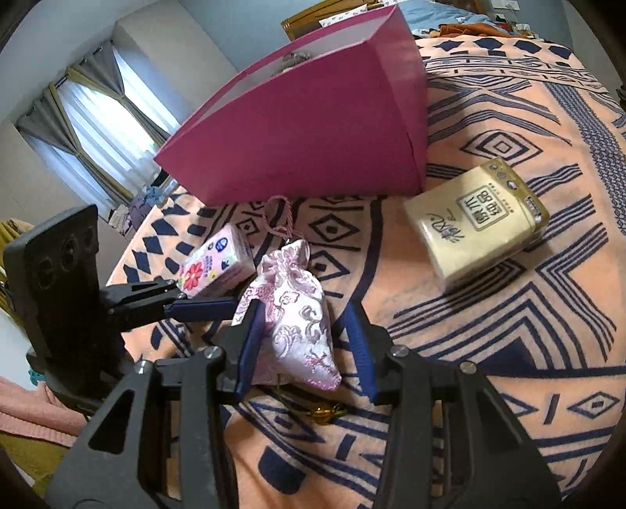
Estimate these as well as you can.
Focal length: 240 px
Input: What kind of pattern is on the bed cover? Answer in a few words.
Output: Dark blue geometric zigzags and diamonds
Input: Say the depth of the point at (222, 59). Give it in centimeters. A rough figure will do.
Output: 213
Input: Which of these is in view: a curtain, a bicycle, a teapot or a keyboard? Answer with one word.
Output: Curtain
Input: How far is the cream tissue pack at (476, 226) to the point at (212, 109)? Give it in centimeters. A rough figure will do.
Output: 37
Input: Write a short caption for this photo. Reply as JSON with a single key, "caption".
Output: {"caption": "A gripper reaches toward a small satin drawstring pouch on a bed, with a pink bag lying behind it."}
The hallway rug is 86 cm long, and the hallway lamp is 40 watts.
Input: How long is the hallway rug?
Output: The hallway rug is 86 cm long.
